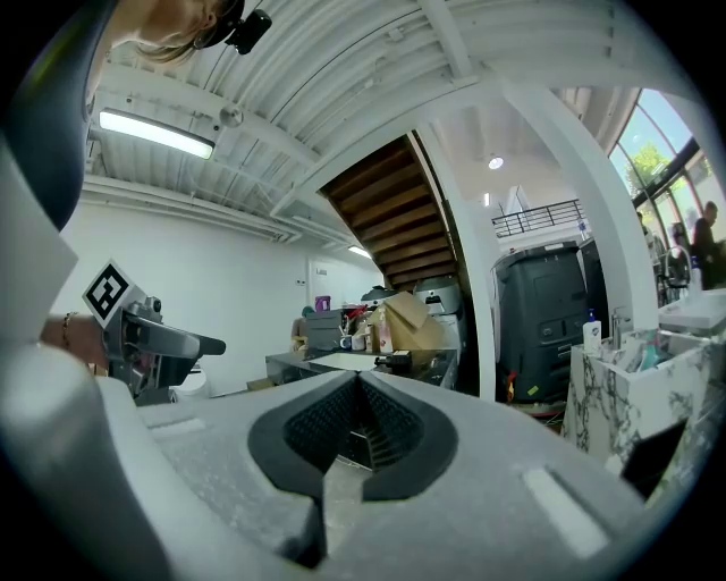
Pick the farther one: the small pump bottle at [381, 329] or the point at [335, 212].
The point at [335, 212]

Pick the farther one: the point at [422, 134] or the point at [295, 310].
The point at [295, 310]

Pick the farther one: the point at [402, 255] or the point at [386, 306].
The point at [402, 255]

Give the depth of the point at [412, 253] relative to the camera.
255 cm

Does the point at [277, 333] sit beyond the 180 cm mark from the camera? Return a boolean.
True

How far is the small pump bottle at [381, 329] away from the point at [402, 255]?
192 cm

